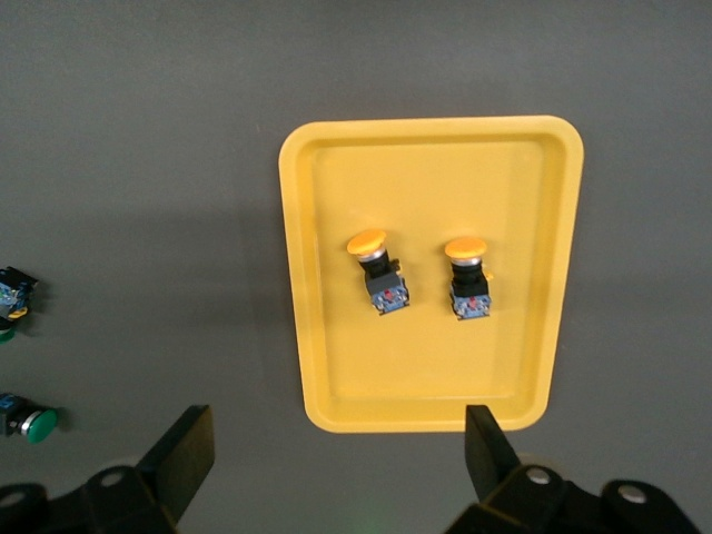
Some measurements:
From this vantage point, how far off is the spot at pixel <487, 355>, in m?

0.476 meters

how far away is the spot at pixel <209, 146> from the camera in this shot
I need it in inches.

16.0 inches

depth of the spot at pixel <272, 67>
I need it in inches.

14.9 inches

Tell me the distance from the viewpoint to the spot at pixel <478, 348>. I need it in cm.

47.4 centimeters

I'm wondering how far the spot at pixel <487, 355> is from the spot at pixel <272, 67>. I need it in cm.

36.5 centimeters

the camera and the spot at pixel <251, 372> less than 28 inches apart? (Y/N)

Y

